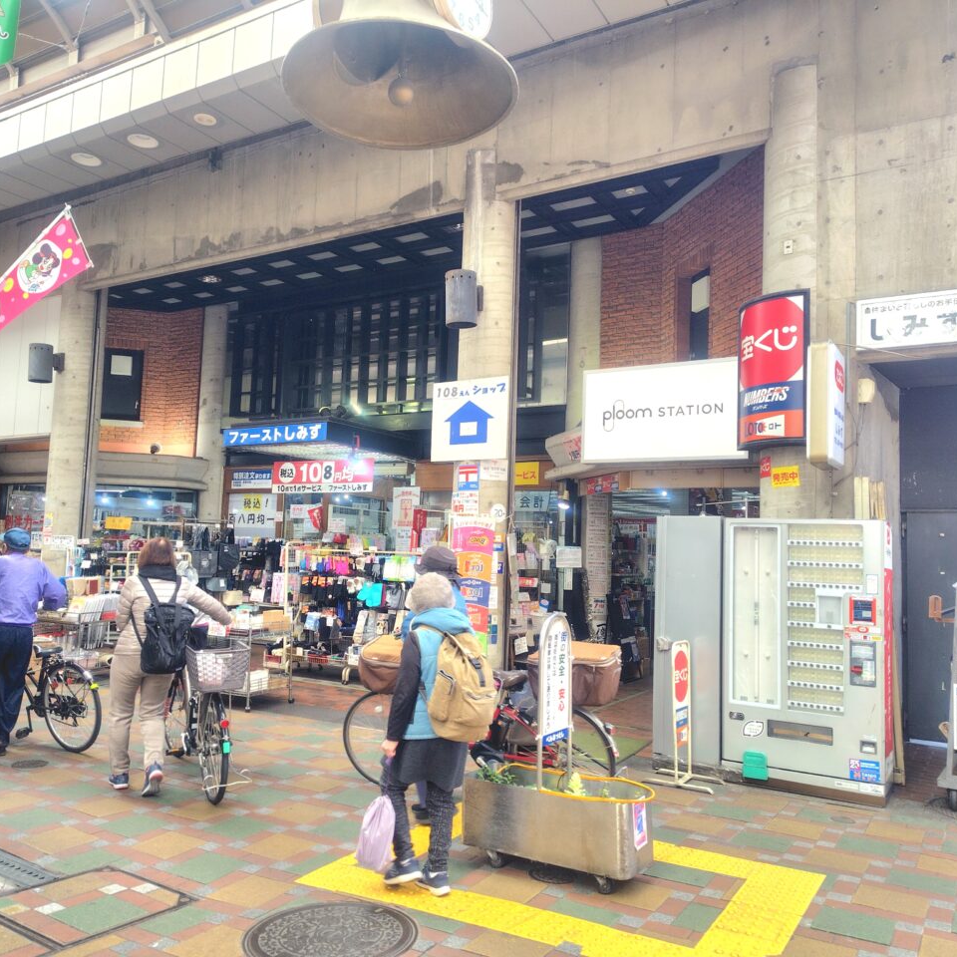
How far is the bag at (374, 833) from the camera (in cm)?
390.0
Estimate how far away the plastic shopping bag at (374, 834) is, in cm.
390.0
